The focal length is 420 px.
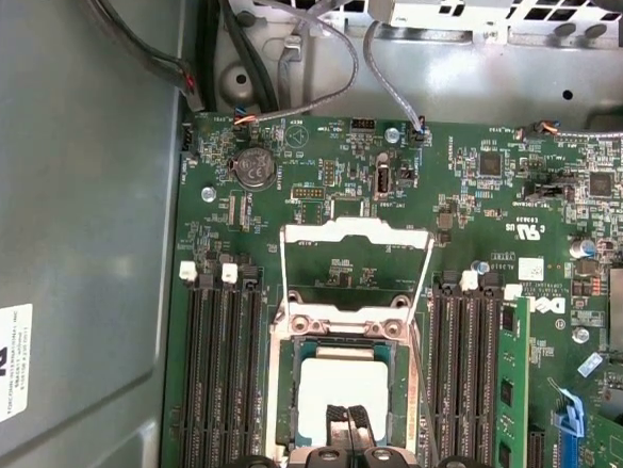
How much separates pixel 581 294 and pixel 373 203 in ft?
0.383

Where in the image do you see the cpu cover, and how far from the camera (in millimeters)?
(356, 230), 164 millimeters

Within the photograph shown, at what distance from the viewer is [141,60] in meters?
0.160

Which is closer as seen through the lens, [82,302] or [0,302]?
[0,302]

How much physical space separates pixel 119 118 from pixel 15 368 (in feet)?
0.317

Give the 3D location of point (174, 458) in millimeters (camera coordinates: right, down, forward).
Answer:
(-70, 114, 211)

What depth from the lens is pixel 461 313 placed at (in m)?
0.208

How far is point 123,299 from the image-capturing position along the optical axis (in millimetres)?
174

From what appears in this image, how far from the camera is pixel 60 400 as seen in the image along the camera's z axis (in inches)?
5.27

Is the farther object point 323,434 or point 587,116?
point 587,116

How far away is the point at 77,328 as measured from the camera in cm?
14.2

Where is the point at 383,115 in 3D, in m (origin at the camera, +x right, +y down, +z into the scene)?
(0.041, -0.066, 0.238)

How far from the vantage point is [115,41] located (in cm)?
14.7

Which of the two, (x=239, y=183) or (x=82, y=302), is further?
(x=239, y=183)

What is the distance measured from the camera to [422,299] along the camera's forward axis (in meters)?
0.214

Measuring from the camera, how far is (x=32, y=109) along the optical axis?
0.387 ft

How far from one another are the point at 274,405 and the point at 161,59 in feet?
0.549

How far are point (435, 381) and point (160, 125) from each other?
185mm
